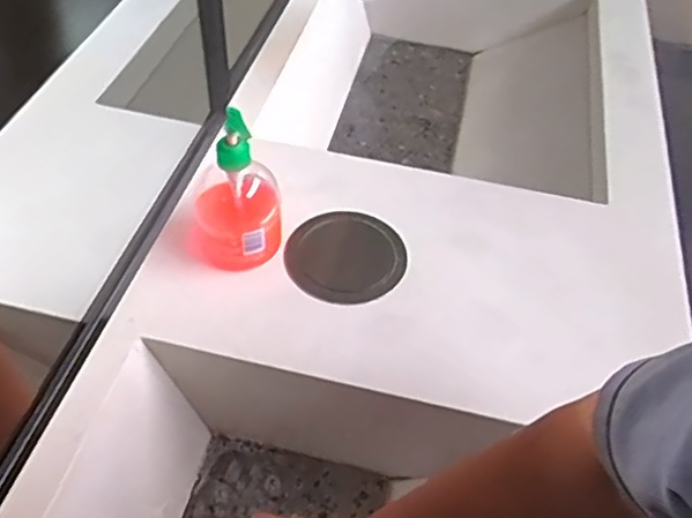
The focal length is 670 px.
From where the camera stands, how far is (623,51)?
998 mm

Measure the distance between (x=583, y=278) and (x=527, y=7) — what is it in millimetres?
687

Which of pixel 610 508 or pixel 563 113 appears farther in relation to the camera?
pixel 563 113

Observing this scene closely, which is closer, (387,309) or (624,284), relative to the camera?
(387,309)

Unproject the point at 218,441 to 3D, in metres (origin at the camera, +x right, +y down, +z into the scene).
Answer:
(-0.137, 0.197, 0.728)

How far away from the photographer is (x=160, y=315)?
24.42 inches

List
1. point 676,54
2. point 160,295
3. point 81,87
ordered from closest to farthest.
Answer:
point 160,295
point 81,87
point 676,54

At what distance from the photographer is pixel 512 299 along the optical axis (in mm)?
675

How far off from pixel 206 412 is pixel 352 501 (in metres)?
0.179

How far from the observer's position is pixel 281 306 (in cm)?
65.2

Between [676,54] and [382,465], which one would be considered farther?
[676,54]

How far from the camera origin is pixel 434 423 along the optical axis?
61.0 cm

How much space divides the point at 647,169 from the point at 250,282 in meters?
0.505

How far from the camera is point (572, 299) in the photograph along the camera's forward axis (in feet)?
2.275

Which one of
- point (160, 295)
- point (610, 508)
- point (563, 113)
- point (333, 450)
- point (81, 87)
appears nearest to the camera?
point (610, 508)

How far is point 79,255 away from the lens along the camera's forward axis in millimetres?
689

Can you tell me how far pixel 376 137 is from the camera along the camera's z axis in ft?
3.549

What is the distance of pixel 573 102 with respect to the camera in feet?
3.660

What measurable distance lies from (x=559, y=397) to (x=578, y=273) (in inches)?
5.61

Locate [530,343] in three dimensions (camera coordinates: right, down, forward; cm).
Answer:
(18.1, 8.2, 65.3)

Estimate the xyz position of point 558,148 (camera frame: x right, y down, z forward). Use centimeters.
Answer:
(37.0, -19.3, 115.5)

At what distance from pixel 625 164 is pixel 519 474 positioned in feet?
1.714

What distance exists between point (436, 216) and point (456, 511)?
1.199 feet
